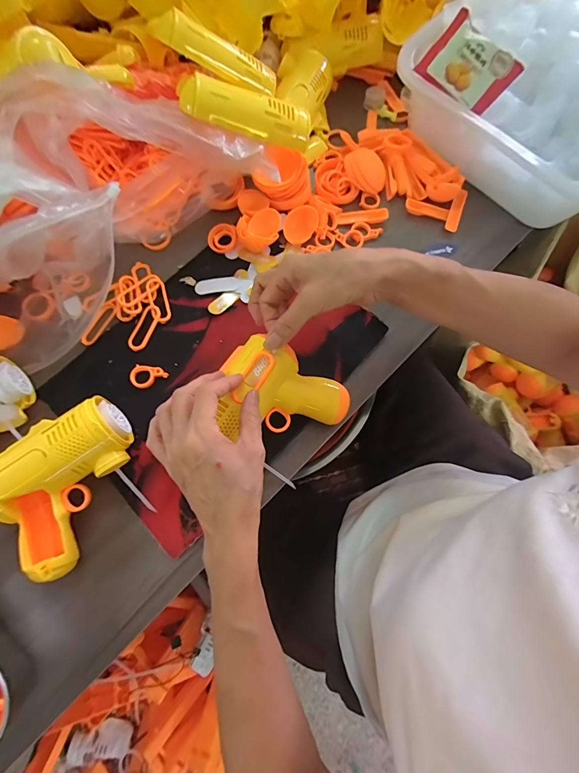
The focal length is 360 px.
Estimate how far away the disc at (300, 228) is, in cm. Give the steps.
Edges: (299, 206), (299, 247)
Actual span ≈ 4.7 cm
Span in the image = 247 − 206 = 41 px
Depth = focal length × actual span / span in the image = 360 × 4.7 / 41 = 41.3 cm
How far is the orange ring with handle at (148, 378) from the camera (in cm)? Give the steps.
Edges: (130, 372), (168, 377)
Actual span ≈ 4.1 cm
Span in the image = √((168 − 130)² + (377 − 372)²) = 38 px
Depth = focal length × actual span / span in the image = 360 × 4.1 / 38 = 38.8 cm
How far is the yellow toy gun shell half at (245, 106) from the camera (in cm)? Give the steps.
Edges: (178, 90), (311, 133)
Actual span ≈ 13.7 cm
Span in the image = √((311 − 178)² + (133 − 90)²) = 140 px
Depth = focal length × actual span / span in the image = 360 × 13.7 / 140 = 35.2 cm
